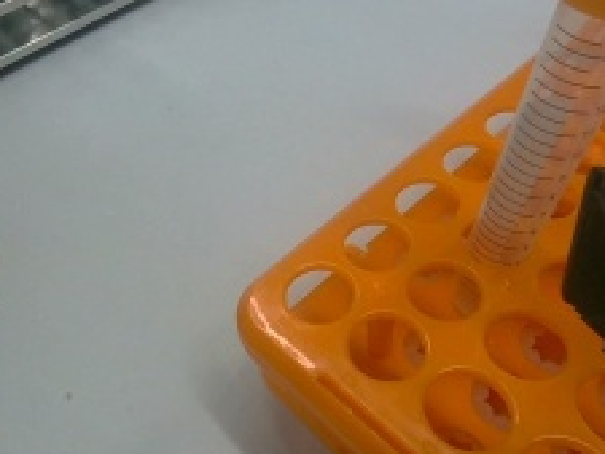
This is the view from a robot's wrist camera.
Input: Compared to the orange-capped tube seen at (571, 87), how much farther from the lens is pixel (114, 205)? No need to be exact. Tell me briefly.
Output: 139 mm.
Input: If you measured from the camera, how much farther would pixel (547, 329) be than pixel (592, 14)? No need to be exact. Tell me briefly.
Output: About 44 mm.
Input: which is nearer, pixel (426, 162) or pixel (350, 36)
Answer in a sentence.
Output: That's pixel (426, 162).
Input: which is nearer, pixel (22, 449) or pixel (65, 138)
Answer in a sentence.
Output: Pixel (22, 449) is in front.
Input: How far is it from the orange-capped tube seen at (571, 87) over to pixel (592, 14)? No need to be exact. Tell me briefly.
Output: roughly 17 mm
